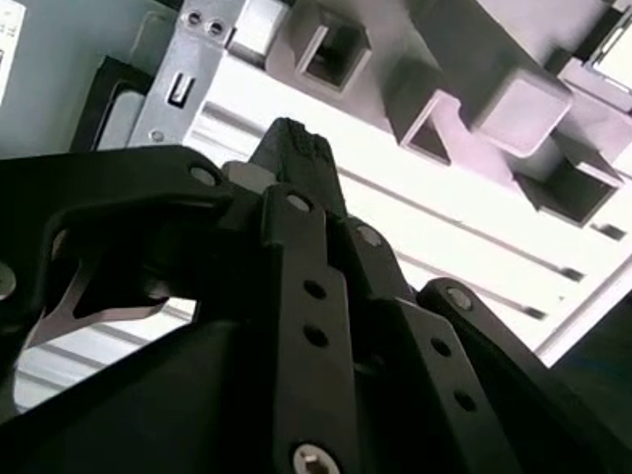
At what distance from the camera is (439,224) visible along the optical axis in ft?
1.43

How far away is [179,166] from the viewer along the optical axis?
114 mm

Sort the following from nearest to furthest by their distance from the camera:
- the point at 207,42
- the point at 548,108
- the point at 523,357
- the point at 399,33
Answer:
the point at 523,357
the point at 207,42
the point at 548,108
the point at 399,33

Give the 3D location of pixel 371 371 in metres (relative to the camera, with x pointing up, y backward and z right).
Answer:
(-0.020, -0.098, 0.008)

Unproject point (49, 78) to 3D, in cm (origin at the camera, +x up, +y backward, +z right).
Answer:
(5.2, -19.7, -8.7)

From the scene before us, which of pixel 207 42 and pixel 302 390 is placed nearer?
pixel 302 390

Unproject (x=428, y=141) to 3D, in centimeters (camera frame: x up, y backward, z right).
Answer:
(5.4, -36.6, 6.3)

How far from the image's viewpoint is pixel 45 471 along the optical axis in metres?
0.06

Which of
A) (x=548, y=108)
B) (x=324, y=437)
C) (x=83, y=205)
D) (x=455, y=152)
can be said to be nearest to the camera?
(x=324, y=437)

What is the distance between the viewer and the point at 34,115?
0.669 ft

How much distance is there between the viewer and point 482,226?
0.44 meters

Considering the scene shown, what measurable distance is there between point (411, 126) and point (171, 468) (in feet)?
0.97

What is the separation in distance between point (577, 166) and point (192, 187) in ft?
0.99

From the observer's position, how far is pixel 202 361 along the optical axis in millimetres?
81

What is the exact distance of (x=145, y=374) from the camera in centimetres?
7.5

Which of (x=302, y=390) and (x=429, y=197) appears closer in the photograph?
(x=302, y=390)

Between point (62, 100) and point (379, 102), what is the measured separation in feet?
0.71

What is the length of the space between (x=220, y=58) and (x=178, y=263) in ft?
0.31

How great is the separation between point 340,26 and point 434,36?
50mm

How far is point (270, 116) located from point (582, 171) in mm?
188

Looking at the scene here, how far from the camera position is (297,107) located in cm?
37.8

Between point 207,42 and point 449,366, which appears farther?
point 207,42

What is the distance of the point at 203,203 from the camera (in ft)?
0.36
